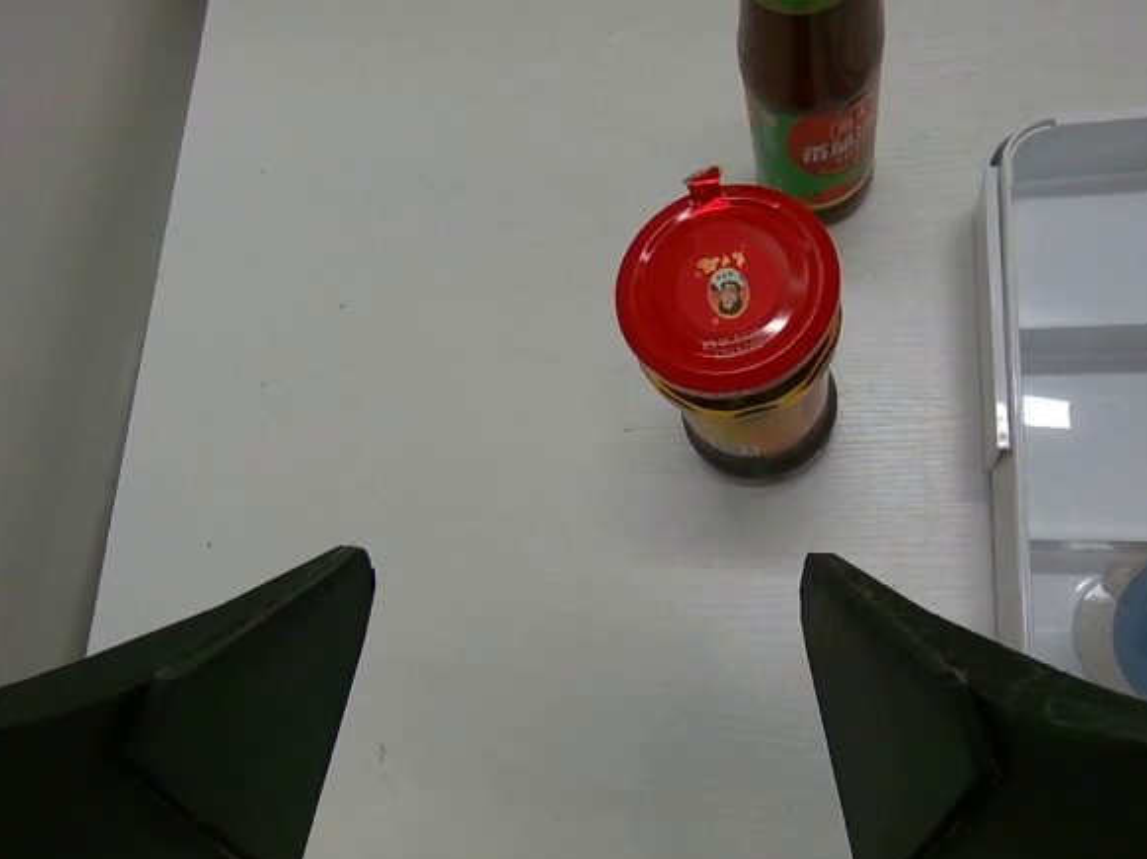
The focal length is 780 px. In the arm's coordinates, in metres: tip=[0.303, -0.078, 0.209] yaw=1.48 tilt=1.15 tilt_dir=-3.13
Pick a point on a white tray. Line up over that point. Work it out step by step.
White tray: pixel (1118, 222)
Spot straight below the gripper: (701, 632)
Error right in the picture ≈ 0.181 m
Error up in the picture ≈ 0.165 m
Picture right, in the arm's axes = (cos(yaw), sin(yaw)) = (cos(1.48), sin(1.48)) = (0.091, 0.996)
Picture up, in the arm's axes = (-sin(yaw), cos(yaw)) = (-0.996, 0.091)
Move = error right * picture right + error up * picture up = 0.181 * (0.091, 0.996) + 0.165 * (-0.996, 0.091) = (-0.148, 0.195) m
Goal = tip + move = (0.303, -0.078) + (-0.148, 0.195) = (0.155, 0.117) m
Distance to move = sqrt((-0.148)^2 + 0.195^2) = 0.245 m
Lined up before the move (within 0.02 m)? 0.245 >= 0.02, so no
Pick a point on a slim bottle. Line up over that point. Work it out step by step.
Slim bottle: pixel (810, 54)
Spot straight below the gripper: (701, 632)
Error right in the picture ≈ 0.055 m
Error up in the picture ≈ 0.189 m
Picture right, in the arm's axes = (cos(yaw), sin(yaw)) = (cos(1.48), sin(1.48)) = (0.091, 0.996)
Picture up, in the arm's axes = (-sin(yaw), cos(yaw)) = (-0.996, 0.091)
Move = error right * picture right + error up * picture up = 0.055 * (0.091, 0.996) + 0.189 * (-0.996, 0.091) = (-0.183, 0.072) m
Goal = tip + move = (0.303, -0.078) + (-0.183, 0.072) = (0.120, -0.006) m
Distance to move = sqrt((-0.183)^2 + 0.072^2) = 0.197 m
Lined up before the move (within 0.02 m)? 0.197 >= 0.02, so no
